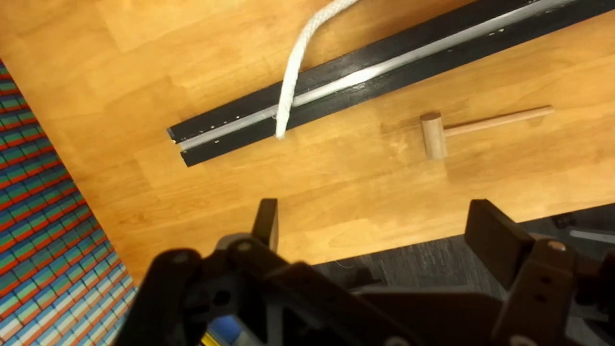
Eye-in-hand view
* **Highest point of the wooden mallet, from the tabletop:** 2.9 centimetres
